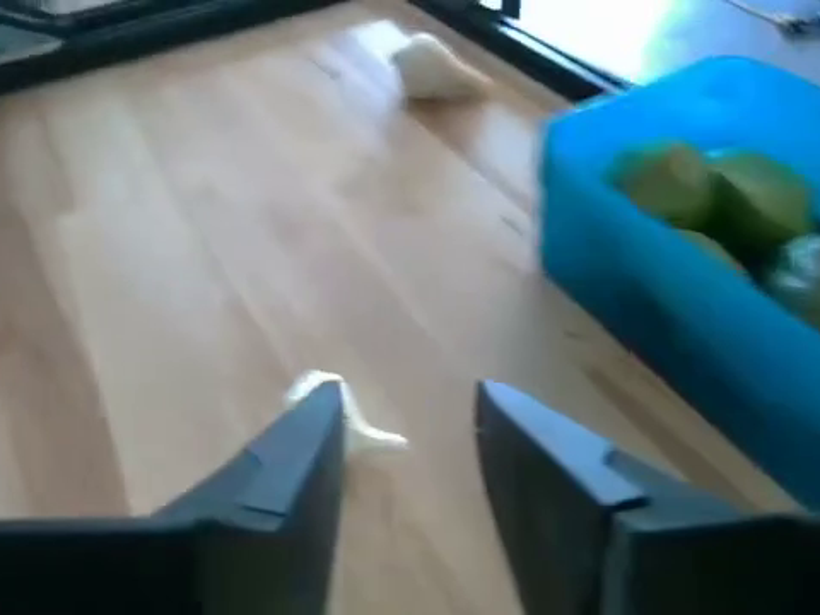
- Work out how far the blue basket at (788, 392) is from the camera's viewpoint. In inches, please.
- Looks like 6.6 in.
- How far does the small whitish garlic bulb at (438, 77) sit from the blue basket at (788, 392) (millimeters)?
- Best guess: 265 mm.
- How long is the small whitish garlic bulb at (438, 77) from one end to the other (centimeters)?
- Probably 4.9 cm.
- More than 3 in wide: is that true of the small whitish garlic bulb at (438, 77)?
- no
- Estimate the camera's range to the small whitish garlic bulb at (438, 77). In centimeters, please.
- It's about 35.1 cm away.
